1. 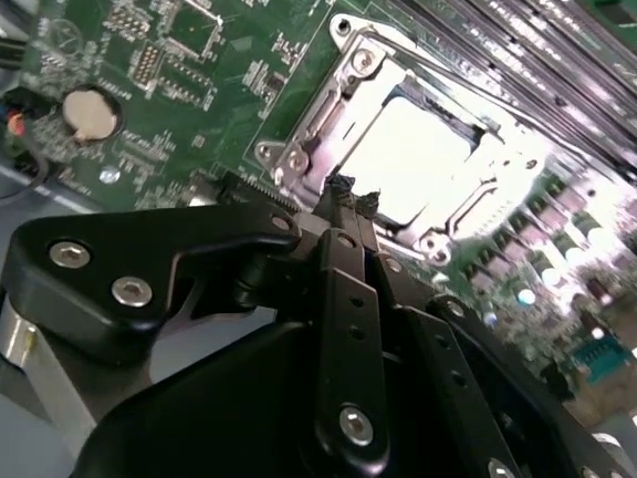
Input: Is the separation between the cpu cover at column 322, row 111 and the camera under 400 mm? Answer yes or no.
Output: Yes
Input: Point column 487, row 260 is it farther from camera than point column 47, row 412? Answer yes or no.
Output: Yes
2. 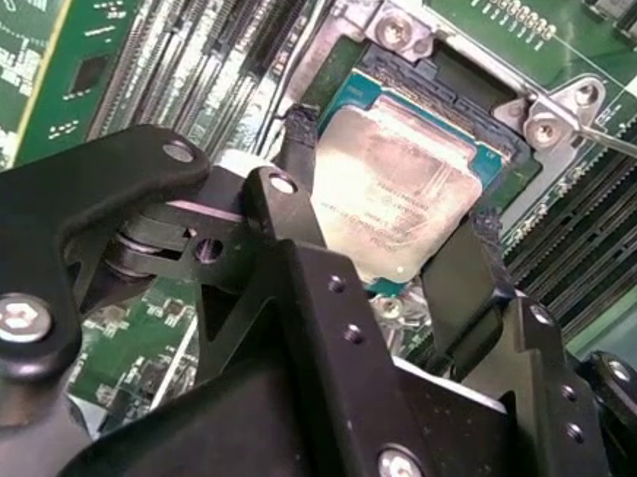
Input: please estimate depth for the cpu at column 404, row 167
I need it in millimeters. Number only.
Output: 140
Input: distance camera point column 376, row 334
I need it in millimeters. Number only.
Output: 80
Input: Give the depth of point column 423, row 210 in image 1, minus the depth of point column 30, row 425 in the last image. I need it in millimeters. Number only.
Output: 124
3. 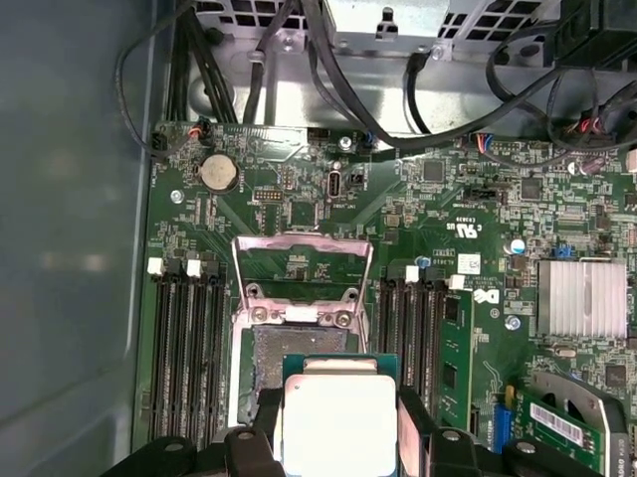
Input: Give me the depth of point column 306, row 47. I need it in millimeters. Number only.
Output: 246
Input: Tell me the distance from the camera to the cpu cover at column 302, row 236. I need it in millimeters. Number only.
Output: 224
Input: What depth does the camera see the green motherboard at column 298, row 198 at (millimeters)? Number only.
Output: 226
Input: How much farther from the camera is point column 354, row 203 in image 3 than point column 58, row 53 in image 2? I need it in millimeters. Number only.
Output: 109
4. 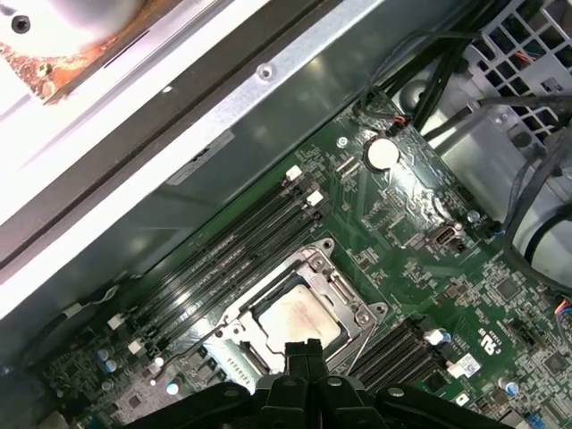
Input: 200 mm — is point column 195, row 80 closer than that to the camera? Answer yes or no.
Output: Yes
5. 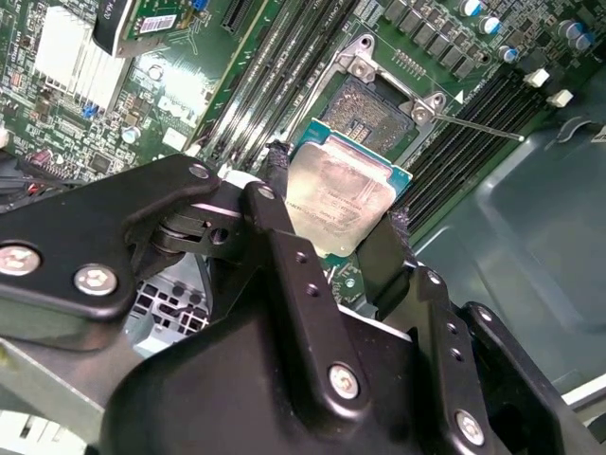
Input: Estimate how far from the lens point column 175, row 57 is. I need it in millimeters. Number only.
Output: 218
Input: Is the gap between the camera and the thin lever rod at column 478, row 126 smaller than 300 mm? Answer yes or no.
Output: Yes
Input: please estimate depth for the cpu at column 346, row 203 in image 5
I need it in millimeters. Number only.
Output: 144
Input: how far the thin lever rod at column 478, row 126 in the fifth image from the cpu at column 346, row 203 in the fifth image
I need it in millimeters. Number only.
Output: 138
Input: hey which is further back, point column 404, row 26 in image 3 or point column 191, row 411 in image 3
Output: point column 191, row 411 in image 3
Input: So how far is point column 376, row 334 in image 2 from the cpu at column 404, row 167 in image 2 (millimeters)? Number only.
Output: 69
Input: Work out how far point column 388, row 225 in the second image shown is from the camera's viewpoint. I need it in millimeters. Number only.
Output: 149
